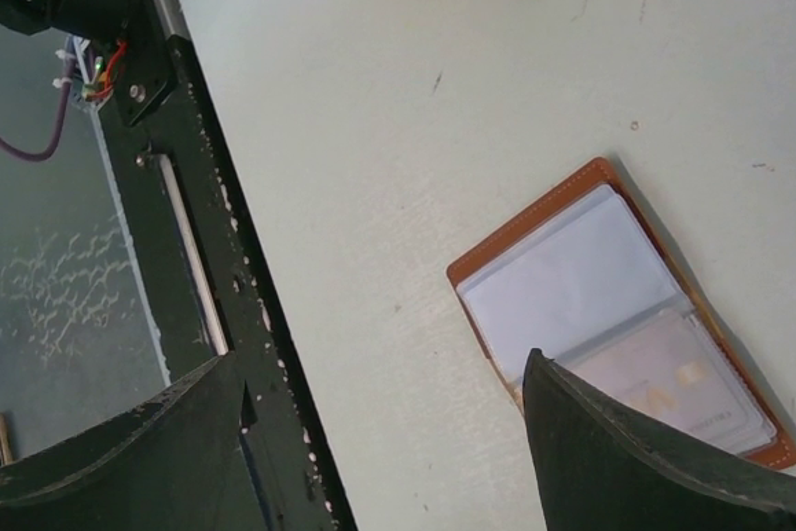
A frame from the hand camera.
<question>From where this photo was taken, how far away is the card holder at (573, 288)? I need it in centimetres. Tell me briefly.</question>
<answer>Roughly 28.6 cm.</answer>
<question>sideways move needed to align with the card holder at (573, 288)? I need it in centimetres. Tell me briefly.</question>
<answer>Around 9.2 cm to the right.</answer>
